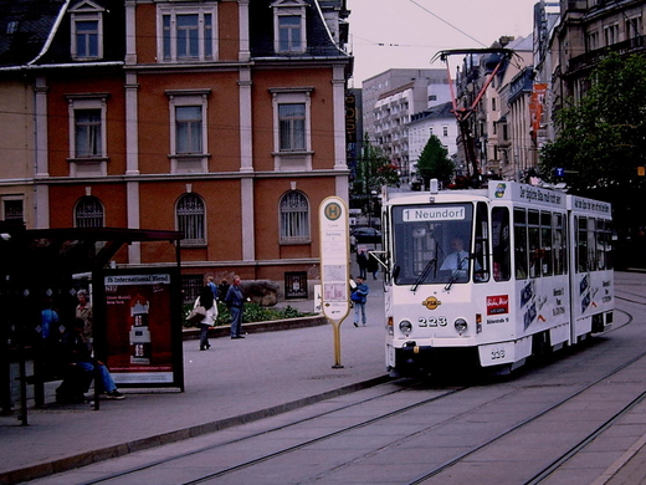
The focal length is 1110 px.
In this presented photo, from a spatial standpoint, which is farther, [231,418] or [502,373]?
[502,373]

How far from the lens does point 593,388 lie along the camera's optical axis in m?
17.7

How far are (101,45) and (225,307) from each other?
15092 mm

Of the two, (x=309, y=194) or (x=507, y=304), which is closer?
(x=507, y=304)

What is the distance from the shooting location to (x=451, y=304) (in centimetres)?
1850

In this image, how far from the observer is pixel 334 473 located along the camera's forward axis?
11.2 m

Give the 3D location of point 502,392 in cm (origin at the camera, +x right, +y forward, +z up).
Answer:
(293, 1817, -244)

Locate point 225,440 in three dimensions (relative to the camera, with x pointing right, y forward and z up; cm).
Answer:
(-124, 1421, -252)

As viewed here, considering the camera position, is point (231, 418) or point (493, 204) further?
point (493, 204)

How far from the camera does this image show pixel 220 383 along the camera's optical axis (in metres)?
20.7

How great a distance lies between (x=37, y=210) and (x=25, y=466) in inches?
1441

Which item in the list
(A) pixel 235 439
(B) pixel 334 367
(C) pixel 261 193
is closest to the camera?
(A) pixel 235 439

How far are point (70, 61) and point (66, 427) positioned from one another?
34132mm

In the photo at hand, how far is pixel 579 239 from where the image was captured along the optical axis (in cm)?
2498

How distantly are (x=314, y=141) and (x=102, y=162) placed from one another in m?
8.98

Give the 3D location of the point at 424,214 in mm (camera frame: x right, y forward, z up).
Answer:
(1717, 18886, 474)

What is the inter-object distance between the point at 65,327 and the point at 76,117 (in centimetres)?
3102

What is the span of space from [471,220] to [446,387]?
301cm

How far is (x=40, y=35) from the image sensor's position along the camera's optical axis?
49102 millimetres

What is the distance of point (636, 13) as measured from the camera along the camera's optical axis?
78.1m

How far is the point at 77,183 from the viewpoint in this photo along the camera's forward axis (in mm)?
47139

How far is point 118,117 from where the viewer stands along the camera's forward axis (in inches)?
1852

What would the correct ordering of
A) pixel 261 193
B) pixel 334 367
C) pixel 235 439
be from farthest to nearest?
pixel 261 193 > pixel 334 367 > pixel 235 439
